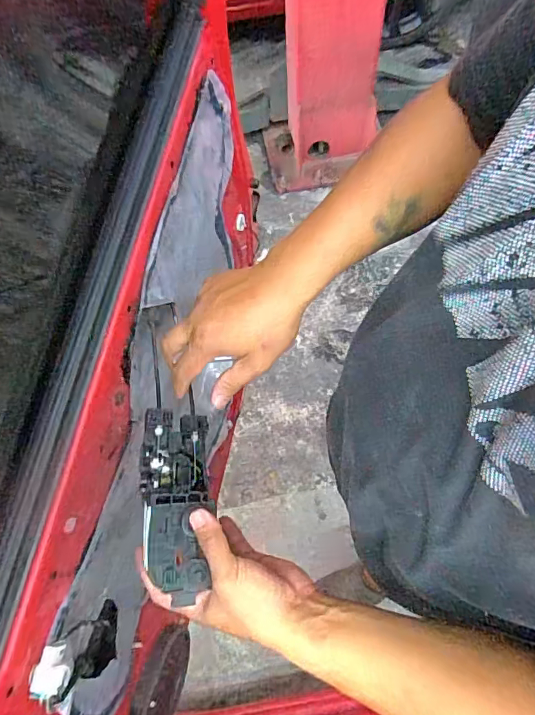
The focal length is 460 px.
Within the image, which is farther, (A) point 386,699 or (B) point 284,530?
(B) point 284,530

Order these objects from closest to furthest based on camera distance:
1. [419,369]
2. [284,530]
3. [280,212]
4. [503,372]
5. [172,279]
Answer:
[503,372] → [419,369] → [172,279] → [284,530] → [280,212]

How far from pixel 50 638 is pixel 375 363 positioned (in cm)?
39.3

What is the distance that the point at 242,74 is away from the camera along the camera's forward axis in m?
1.797

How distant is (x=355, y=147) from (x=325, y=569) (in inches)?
66.67

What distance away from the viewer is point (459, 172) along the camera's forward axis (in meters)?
0.389

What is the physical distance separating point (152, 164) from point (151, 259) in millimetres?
175

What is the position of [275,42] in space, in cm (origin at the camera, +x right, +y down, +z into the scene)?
(4.4, -157.1, 227.9)

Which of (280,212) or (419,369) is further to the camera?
(280,212)

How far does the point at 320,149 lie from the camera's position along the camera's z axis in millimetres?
1907

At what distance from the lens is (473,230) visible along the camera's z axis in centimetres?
27.4

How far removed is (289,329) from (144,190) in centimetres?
32.3

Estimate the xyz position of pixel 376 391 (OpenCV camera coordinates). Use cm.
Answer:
(8.8, 2.7, 36.3)

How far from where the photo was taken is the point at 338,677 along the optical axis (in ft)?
1.142

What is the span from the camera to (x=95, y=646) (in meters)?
0.550

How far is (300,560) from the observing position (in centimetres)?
124.3

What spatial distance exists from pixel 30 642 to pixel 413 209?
1.705 feet

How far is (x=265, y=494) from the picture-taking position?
133.9 cm

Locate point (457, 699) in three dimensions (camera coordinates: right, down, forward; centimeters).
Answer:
(13.1, 23.5, 30.8)

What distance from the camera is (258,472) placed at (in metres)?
1.367

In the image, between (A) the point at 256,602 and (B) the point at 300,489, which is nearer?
(A) the point at 256,602

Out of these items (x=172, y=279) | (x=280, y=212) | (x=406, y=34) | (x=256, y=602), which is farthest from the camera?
(x=406, y=34)

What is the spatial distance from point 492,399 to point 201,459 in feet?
0.970
